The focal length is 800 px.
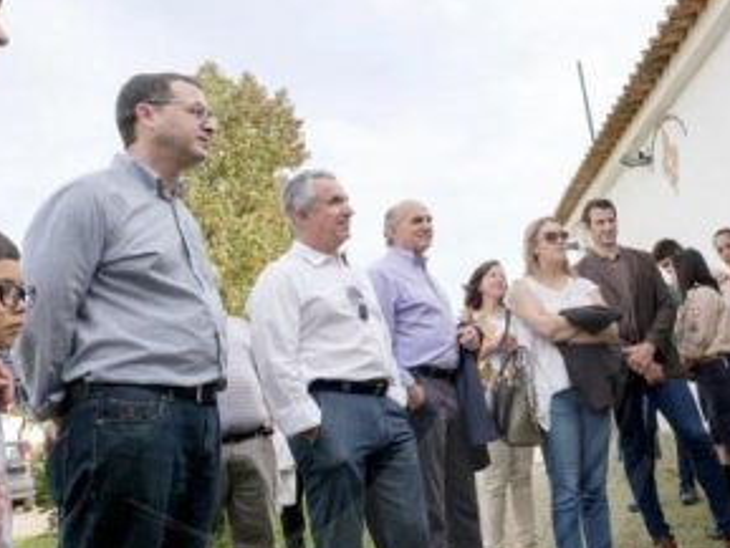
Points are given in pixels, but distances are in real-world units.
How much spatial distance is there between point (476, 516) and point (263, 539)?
1.58 metres

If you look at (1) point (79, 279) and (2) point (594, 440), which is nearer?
(1) point (79, 279)

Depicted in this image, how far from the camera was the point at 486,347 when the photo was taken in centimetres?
555

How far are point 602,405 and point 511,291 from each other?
829 millimetres

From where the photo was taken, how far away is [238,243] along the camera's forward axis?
2168 cm

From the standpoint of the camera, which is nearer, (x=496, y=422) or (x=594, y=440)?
(x=594, y=440)

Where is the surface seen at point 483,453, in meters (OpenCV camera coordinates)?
(0.72, 1.07, 4.76)

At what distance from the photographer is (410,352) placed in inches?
178

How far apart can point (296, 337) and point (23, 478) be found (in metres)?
7.33

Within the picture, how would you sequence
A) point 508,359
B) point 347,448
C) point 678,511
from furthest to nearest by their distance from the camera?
1. point 678,511
2. point 508,359
3. point 347,448

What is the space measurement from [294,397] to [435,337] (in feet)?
4.75

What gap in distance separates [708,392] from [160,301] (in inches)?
162

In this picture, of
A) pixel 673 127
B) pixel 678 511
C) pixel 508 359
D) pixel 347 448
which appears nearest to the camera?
pixel 347 448

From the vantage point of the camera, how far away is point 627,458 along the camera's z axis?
4862 millimetres

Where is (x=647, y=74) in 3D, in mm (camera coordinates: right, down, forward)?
(2804, -1977, 7472)

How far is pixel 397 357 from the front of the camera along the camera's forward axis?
450cm

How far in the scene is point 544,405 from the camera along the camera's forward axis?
170 inches

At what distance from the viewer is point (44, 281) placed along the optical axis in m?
2.71

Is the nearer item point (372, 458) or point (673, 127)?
point (372, 458)

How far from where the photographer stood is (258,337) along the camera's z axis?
3414 millimetres

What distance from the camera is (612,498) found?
317 inches

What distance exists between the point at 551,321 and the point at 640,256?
1.17 m

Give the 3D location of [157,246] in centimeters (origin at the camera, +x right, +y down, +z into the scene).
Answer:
(-70, -10, 288)
